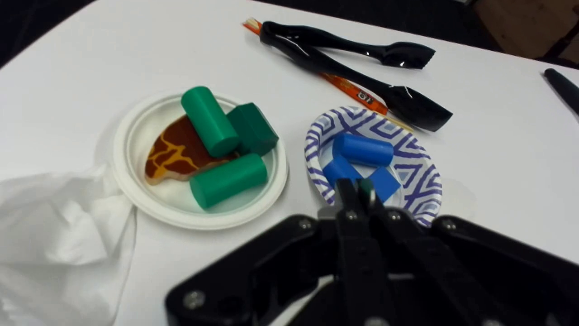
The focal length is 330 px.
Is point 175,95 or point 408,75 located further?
point 408,75

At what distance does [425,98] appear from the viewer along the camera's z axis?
428 millimetres

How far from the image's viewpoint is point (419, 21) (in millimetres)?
2694

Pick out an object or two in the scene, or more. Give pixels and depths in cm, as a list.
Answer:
- patterned bowl (414,197): 33.6 cm
- white plate (199,222): 25.6 cm

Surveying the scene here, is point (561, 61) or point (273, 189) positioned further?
point (561, 61)

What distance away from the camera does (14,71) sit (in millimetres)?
291

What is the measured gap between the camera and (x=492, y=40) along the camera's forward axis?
116.75 inches

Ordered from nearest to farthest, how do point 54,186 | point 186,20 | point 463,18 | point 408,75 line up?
1. point 54,186
2. point 186,20
3. point 408,75
4. point 463,18

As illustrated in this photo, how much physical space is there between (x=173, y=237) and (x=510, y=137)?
0.53 m

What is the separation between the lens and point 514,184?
1.514ft

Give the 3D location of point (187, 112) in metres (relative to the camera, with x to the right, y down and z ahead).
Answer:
(-0.093, -0.045, 0.295)

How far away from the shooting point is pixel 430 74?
561 millimetres

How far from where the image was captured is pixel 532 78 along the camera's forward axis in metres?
0.71

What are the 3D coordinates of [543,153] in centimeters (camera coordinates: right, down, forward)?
(41.1, -1.7, 54.3)

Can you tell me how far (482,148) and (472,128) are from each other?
0.04m

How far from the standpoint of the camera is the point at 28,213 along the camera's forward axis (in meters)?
0.19

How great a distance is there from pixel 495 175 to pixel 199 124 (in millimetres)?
402

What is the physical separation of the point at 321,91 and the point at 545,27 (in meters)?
2.98
